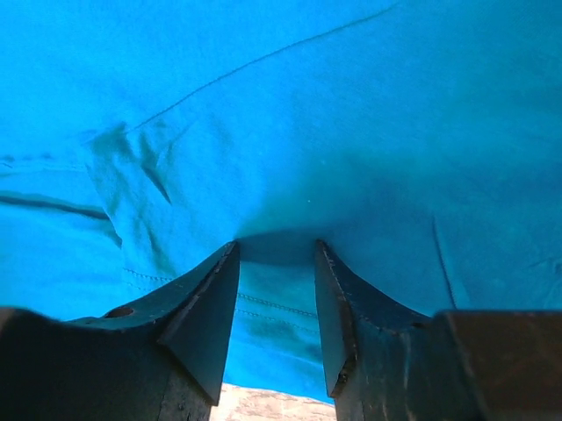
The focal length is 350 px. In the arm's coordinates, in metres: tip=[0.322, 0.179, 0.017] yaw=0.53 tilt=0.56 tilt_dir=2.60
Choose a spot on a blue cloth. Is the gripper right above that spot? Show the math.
Blue cloth: at (389, 131)
Going straight down, the gripper lands at: (275, 251)
Gap right in the picture ≈ 0.042 m
Gap up in the picture ≈ 0.053 m
Picture right, in the arm's axes = (cos(yaw), sin(yaw)) = (cos(0.53), sin(0.53)) = (0.863, 0.506)
Picture up, in the arm's axes = (-sin(yaw), cos(yaw)) = (-0.506, 0.863)
Move = gap right × picture right + gap up × picture up = 0.042 × (0.863, 0.506) + 0.053 × (-0.506, 0.863) = (0.009, 0.067) m
New position = tip + move = (0.322, 0.179) + (0.009, 0.067) = (0.331, 0.246) m
Distance to move = √(0.009² + 0.067²) = 0.068 m
Lined up (within 0.02 m)? 0.068 ≥ 0.02, so no
